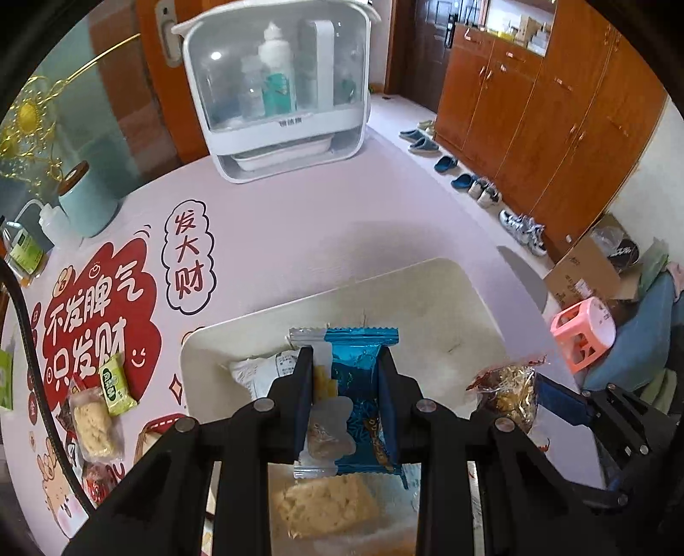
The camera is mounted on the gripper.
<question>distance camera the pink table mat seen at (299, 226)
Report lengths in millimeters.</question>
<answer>341mm</answer>
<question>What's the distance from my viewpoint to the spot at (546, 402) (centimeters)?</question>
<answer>11cm</answer>
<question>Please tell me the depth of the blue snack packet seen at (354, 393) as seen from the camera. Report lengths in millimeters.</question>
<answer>107mm</answer>
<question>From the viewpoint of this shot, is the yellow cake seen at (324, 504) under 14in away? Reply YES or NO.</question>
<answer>YES</answer>
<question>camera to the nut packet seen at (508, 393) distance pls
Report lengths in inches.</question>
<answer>5in</answer>
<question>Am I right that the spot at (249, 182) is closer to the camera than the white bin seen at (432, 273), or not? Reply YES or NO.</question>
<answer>NO</answer>
